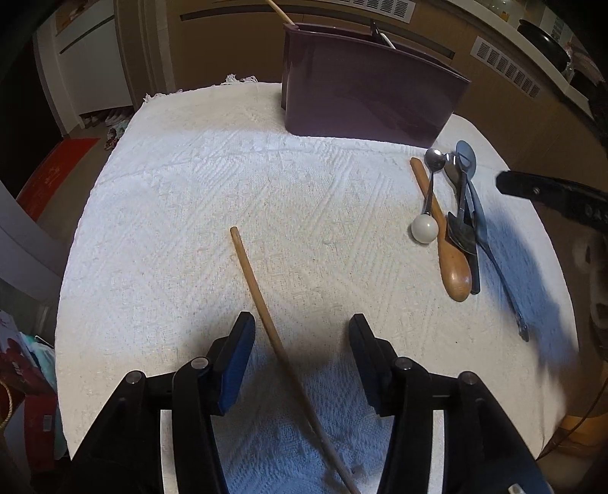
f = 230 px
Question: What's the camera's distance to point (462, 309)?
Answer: 0.142 meters.

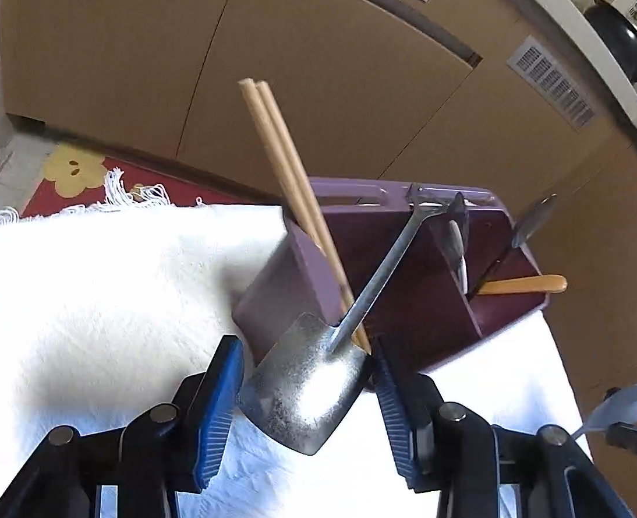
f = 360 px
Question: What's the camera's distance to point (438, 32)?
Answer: 0.507 meters.

